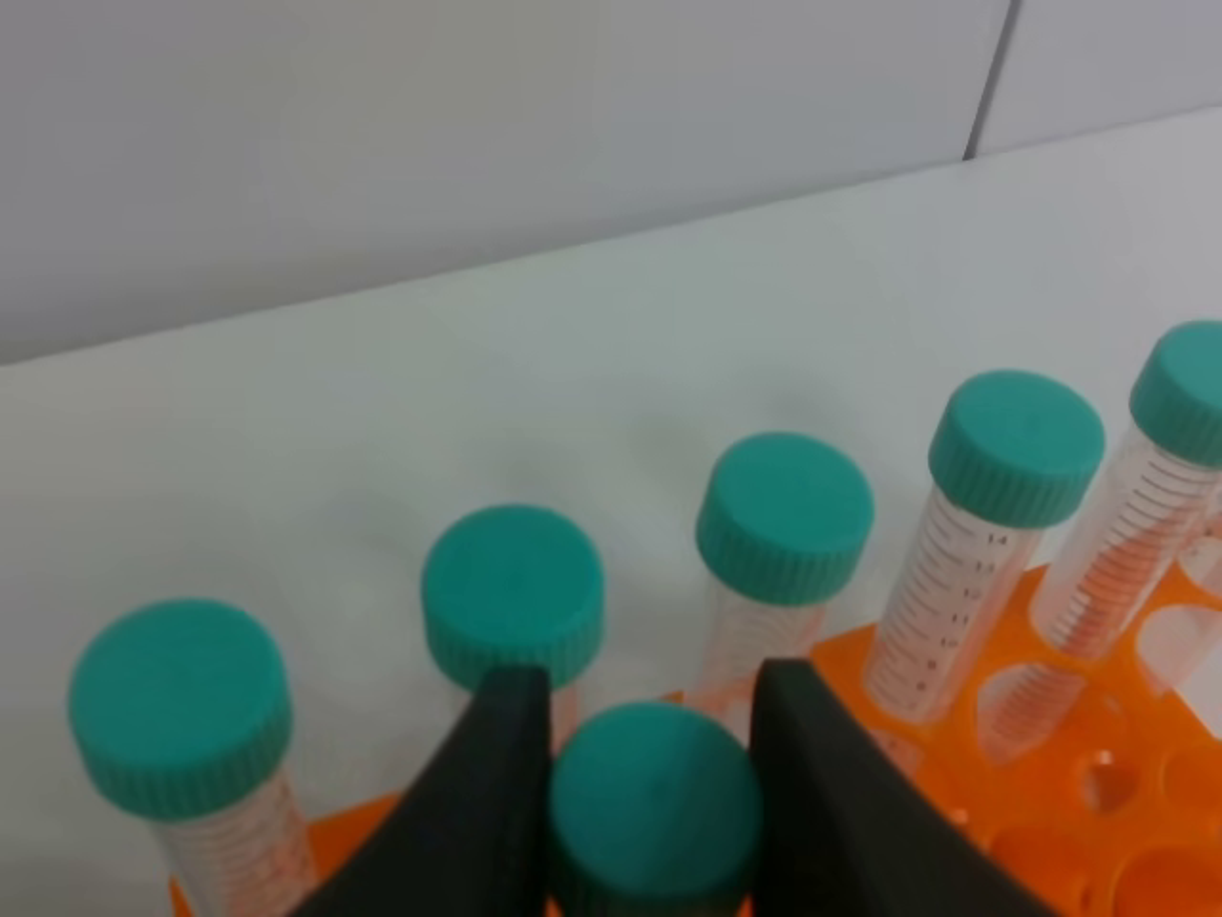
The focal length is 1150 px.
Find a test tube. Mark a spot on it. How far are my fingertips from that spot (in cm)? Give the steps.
Where the fingertips would meet: at (654, 748), depth: about 12.4 cm
Test tube: at (653, 803), depth: about 10.4 cm
Ahead = object depth - fingertip depth = 10.4 - 12.4 = -2.0 cm
Right of the fingertips: about -0.1 cm
Down from the fingertips: about 0.0 cm
Distance = sqrt(ahead^2 + right^2 + down^2) = sqrt((-2.0)^2 + (-0.1)^2 + 0.0^2) = 2.0 cm
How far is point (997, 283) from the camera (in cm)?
36.9
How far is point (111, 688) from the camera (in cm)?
11.1
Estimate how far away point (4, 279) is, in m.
0.300
